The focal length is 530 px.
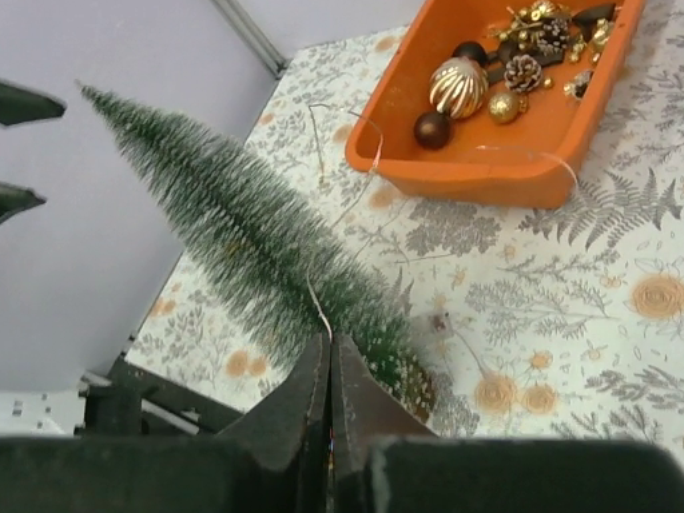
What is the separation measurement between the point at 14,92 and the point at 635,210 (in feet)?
1.753

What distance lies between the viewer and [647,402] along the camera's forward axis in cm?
43.3

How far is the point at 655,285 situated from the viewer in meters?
0.481

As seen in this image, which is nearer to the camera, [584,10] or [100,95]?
[100,95]

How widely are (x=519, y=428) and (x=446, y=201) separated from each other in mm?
300

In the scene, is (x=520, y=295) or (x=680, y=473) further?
(x=520, y=295)

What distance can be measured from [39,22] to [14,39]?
5.0 centimetres

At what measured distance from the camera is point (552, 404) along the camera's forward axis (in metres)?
0.472

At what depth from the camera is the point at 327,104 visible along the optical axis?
3.047 ft

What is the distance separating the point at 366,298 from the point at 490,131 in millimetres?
356

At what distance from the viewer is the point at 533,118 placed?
2.149 feet

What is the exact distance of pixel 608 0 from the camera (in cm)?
67.9

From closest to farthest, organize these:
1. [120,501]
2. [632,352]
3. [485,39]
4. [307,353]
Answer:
1. [120,501]
2. [307,353]
3. [632,352]
4. [485,39]

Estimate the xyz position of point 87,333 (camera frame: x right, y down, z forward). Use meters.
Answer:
(-0.443, 0.134, 0.895)

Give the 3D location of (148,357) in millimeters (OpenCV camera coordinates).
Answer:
(-309, 162, 826)

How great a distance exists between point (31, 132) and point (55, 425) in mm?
481

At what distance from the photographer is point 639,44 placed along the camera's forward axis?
2.096ft

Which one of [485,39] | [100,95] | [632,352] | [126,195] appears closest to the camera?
[100,95]

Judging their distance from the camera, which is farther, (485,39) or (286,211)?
(485,39)

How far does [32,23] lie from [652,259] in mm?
891

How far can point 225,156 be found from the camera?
0.385 m

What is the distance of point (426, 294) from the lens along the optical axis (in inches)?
23.95

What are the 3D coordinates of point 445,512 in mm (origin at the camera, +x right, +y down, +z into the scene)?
(6, 15, 30)
